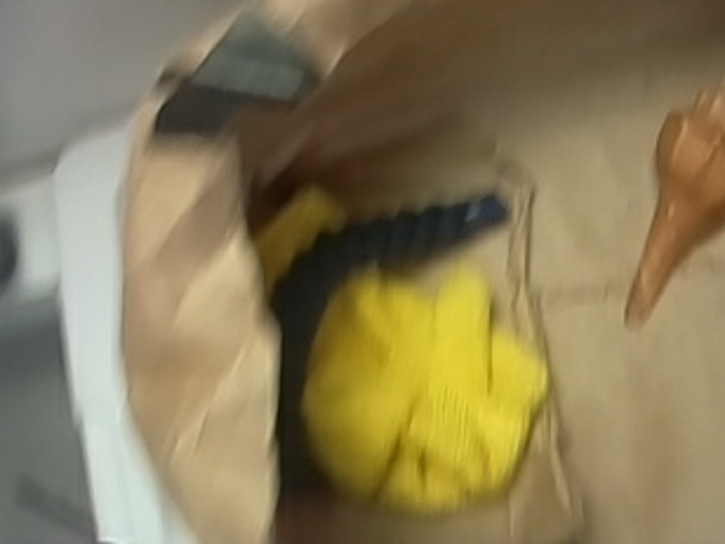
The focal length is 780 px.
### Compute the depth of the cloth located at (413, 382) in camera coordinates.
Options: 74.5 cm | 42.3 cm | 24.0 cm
24.0 cm

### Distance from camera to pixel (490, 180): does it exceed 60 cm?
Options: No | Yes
No

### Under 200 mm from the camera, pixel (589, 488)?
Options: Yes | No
No

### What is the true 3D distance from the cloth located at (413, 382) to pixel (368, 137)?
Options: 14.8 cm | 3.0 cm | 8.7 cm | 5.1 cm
8.7 cm

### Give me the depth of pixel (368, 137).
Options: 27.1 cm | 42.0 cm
27.1 cm

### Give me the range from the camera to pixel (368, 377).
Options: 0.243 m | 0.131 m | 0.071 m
0.243 m

